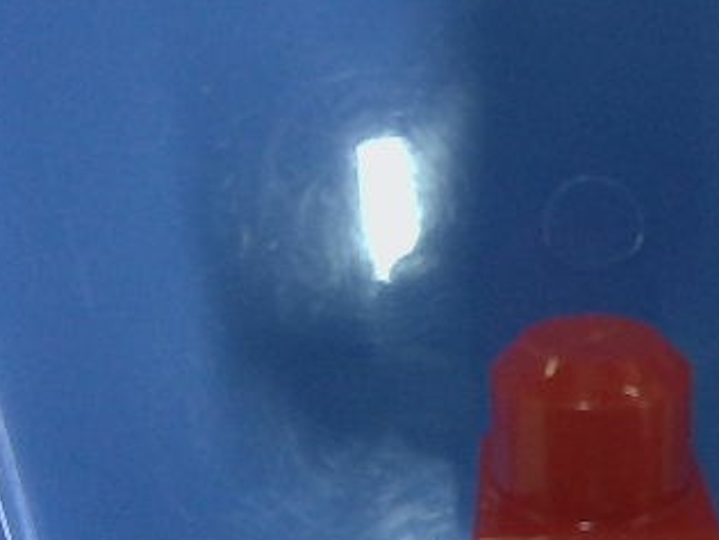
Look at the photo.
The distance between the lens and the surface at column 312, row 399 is 18.6 centimetres.
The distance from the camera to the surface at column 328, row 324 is 18.3 centimetres.
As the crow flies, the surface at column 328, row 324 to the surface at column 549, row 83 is 5.5 centimetres.
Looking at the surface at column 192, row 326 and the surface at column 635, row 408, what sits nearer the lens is the surface at column 635, row 408.
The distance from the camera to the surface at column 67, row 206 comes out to 18.3 centimetres.
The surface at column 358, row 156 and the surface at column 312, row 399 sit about 4.3 centimetres from each other.
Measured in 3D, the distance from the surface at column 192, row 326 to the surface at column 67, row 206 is 2.9 centimetres.
